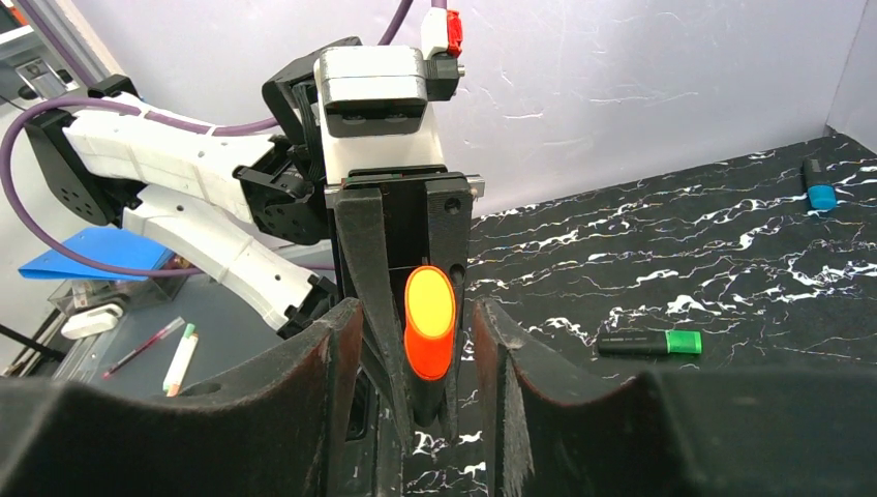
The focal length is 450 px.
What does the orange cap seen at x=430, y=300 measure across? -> Approx. 1.5 cm
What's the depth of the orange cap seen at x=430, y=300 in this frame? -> Approx. 13.9 cm
